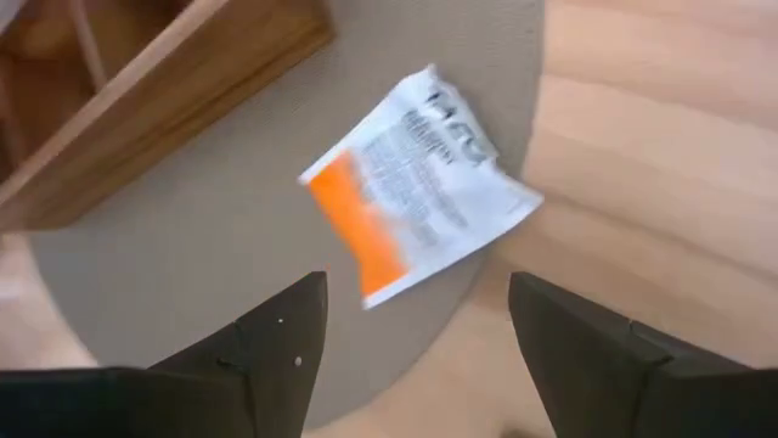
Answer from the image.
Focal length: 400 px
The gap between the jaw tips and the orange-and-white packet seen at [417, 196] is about 47 millimeters.
